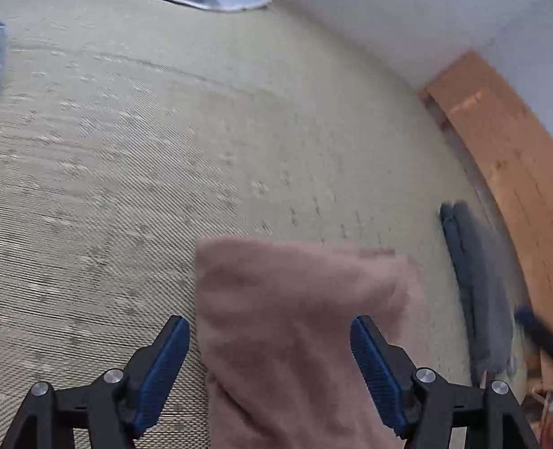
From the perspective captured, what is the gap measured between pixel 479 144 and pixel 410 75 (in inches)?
20.06

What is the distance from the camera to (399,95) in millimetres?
912

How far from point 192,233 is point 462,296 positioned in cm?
46.1

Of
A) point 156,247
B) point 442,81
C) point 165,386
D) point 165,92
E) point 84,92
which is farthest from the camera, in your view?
point 442,81

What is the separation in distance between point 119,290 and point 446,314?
423mm

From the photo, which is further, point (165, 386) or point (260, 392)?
point (260, 392)

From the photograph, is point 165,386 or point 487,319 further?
point 487,319

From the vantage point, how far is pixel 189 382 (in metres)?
0.14

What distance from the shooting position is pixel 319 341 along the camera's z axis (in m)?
0.17

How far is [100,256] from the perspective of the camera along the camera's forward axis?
151 millimetres

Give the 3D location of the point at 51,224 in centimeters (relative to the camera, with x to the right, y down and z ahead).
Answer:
(-15.0, -0.4, 14.0)

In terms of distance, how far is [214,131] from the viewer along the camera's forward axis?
0.867ft

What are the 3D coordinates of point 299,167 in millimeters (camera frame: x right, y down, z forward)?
(26, -64, 306)

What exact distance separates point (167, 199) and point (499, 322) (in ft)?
1.93

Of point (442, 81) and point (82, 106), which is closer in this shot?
point (82, 106)

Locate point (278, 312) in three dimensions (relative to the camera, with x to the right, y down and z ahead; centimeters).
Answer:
(0.1, 5.5, 16.6)

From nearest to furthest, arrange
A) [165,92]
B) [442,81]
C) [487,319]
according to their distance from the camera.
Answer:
[165,92], [487,319], [442,81]

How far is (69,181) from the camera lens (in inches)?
6.30

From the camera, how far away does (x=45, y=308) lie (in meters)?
0.12

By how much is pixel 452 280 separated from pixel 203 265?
0.44 metres

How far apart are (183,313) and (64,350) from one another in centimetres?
8.3

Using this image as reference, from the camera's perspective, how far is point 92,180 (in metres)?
0.17

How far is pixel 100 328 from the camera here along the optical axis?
0.430ft
